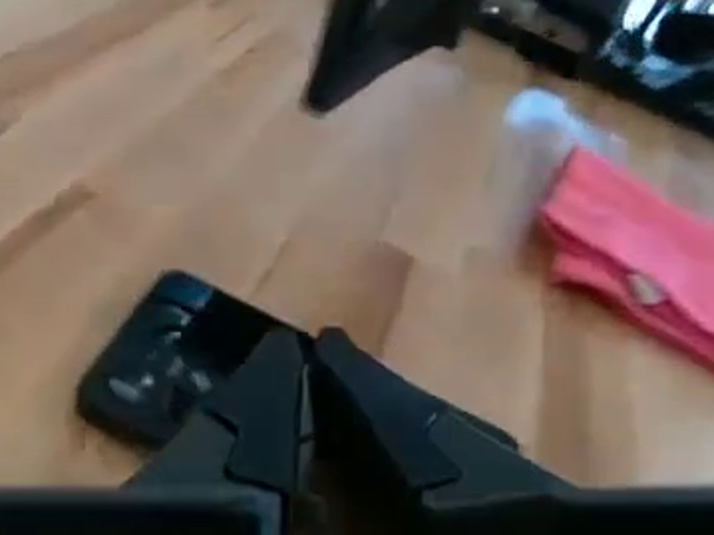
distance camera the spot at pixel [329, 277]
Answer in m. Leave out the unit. 0.284
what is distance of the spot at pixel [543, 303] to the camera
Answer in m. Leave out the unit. 0.333
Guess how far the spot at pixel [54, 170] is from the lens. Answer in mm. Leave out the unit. 264
